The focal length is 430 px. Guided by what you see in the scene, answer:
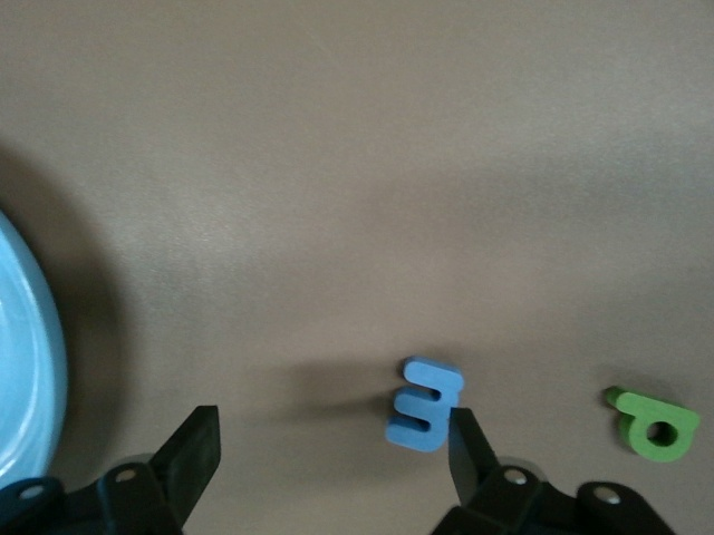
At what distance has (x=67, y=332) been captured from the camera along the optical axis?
183 mm

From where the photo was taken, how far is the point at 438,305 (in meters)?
0.173

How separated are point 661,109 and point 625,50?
0.025 m

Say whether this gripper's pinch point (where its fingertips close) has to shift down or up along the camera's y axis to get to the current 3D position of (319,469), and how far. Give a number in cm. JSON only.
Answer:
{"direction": "down", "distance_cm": 2.3}

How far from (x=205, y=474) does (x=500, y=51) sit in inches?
7.14

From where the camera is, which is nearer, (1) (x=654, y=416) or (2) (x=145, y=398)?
(1) (x=654, y=416)

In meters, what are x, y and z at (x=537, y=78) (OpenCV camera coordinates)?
(0.066, -0.072, 0.160)

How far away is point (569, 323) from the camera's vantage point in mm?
171

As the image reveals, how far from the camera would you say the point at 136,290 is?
179 millimetres

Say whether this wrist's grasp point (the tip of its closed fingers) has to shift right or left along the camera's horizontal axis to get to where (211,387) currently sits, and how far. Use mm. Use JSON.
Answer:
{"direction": "left", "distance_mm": 53}

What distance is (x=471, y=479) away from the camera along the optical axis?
0.397ft

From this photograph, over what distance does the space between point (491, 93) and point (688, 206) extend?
87mm

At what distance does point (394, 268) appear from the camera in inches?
6.78

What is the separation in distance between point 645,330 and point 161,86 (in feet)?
0.702

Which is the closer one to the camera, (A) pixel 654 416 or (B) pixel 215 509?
(A) pixel 654 416

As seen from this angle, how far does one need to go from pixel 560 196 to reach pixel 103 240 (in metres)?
0.184

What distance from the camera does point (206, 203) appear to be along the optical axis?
0.174m

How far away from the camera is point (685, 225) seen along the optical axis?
0.536 feet

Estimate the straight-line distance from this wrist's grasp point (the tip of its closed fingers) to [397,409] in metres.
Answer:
0.027

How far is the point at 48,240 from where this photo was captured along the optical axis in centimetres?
17.8

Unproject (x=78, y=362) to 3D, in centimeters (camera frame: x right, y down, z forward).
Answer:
(-12.1, 3.9, 18.5)

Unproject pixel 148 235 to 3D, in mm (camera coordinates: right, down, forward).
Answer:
(-87, -15, 176)

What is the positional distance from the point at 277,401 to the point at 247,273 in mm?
56

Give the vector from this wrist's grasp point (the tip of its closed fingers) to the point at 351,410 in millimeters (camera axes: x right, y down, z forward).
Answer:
(7, -4, 16)
